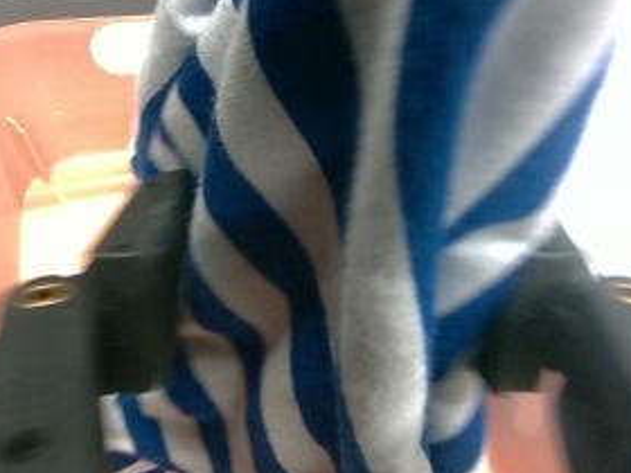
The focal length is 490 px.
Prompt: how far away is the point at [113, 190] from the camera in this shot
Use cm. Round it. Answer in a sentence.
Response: Along the camera's viewing axis, the point at [113, 190] is 26cm out.

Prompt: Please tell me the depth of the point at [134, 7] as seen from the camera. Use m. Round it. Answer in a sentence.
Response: The point at [134, 7] sits 0.19m from the camera.

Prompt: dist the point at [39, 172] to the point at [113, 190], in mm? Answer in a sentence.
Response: distance from the point at [39, 172] to the point at [113, 190] is roughly 38mm

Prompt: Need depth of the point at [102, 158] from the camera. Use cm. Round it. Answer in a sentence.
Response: The range from the camera to the point at [102, 158] is 26cm.

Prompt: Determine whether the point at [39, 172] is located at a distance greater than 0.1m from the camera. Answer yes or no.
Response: yes

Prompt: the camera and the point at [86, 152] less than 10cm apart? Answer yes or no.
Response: no

